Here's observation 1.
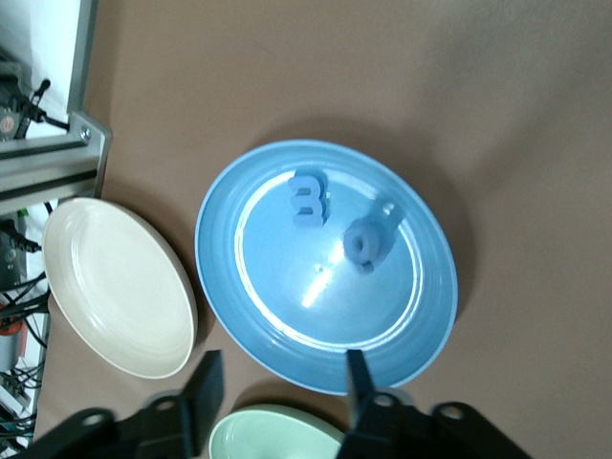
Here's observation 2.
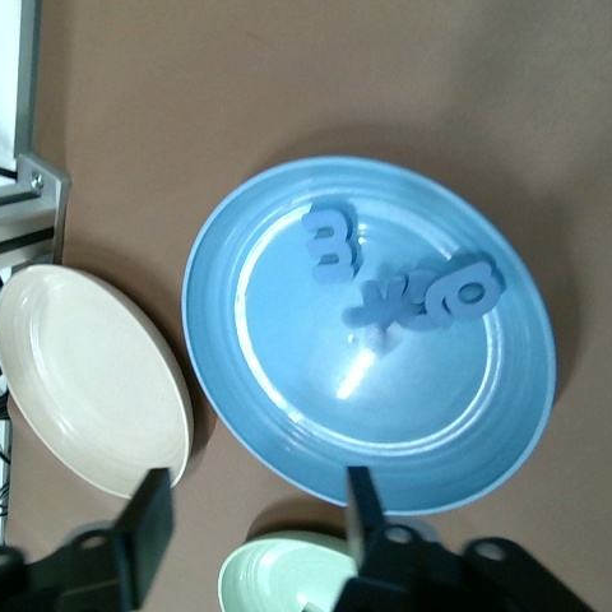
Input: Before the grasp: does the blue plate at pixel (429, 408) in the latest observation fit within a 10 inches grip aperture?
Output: Yes.
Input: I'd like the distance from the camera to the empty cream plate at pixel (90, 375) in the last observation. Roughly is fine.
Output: Approximately 16 inches.
